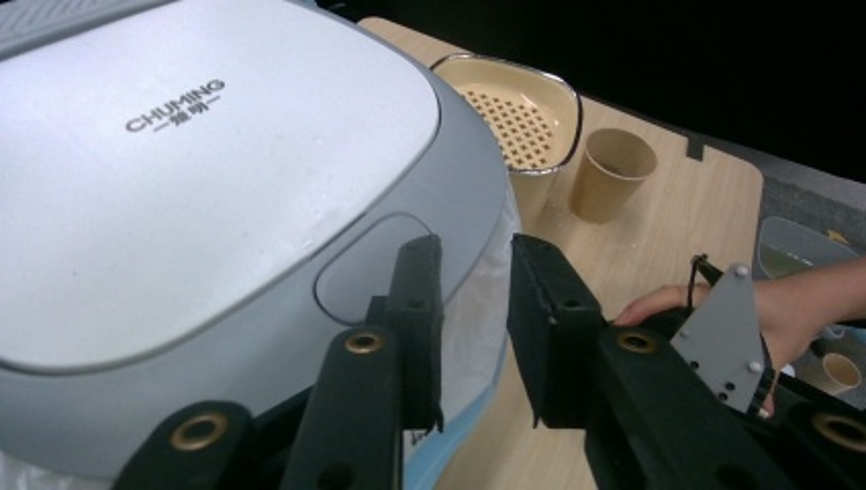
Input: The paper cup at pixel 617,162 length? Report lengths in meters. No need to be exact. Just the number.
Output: 0.09
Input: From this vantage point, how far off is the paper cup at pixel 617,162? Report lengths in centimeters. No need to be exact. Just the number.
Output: 46
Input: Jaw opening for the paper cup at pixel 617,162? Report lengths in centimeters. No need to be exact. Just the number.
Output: 6
